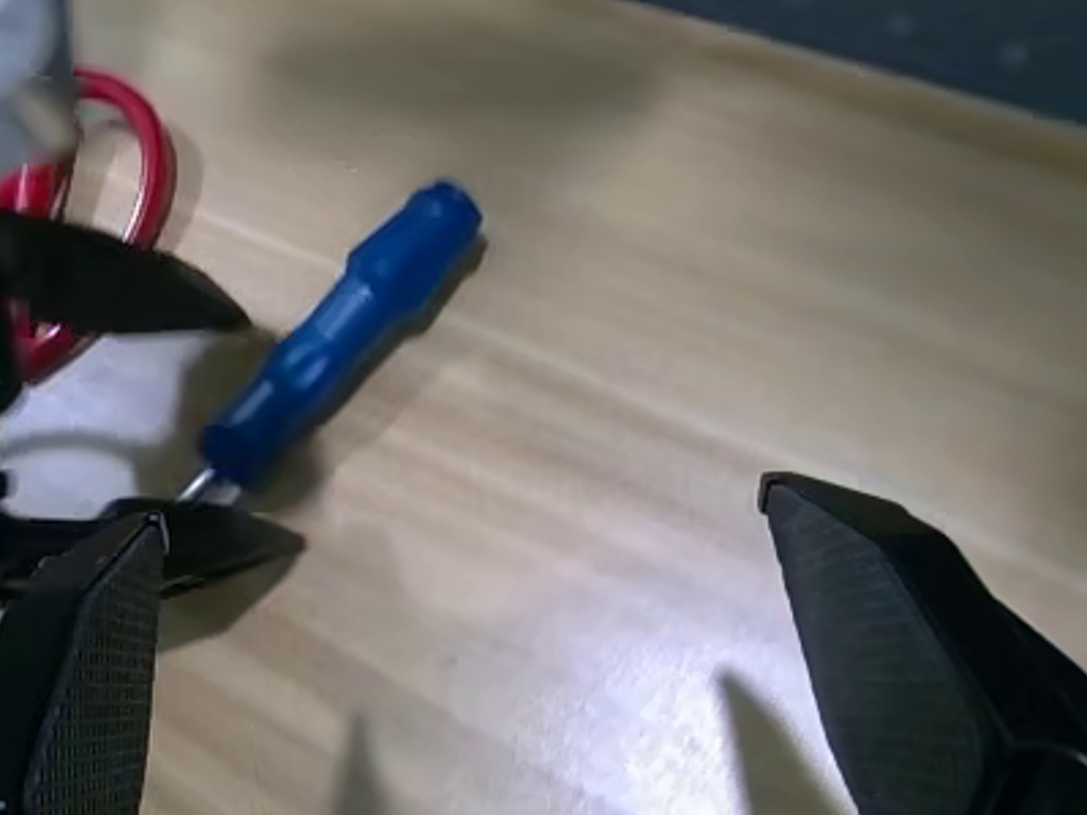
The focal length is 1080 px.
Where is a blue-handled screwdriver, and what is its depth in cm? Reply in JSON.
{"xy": [388, 284], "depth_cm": 25.0}
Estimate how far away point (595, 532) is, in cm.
23.9
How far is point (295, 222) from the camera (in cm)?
28.4
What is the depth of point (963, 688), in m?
0.084
